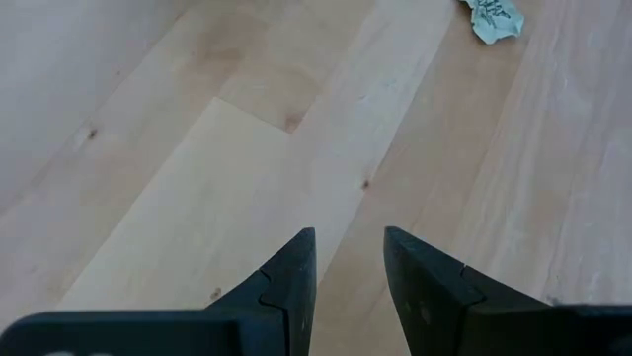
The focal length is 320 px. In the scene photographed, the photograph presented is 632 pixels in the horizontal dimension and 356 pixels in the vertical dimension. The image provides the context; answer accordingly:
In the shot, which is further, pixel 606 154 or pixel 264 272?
pixel 606 154

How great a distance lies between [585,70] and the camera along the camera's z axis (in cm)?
19.2

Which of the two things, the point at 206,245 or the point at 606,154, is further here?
the point at 606,154

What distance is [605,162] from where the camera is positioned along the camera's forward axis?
0.172 meters

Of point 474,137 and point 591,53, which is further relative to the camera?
point 591,53

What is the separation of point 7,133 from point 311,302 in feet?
0.565

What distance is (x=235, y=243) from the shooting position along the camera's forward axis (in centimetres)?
14.5

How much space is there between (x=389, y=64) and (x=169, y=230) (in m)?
0.146

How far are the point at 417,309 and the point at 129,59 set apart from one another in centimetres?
18.5

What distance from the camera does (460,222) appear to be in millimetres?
156

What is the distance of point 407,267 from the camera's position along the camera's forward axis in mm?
85

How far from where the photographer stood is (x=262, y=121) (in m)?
0.165

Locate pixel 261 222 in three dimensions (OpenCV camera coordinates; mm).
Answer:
(-27, 19, 149)

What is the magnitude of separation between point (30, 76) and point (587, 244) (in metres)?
0.295

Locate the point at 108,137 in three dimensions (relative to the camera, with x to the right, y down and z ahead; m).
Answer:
(-0.104, -0.021, 0.156)

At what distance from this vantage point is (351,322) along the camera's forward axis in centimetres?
13.8

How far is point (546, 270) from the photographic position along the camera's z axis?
0.151 m

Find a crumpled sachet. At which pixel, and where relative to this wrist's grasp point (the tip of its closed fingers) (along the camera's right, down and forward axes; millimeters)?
(494, 18), offset (99, -119, 86)
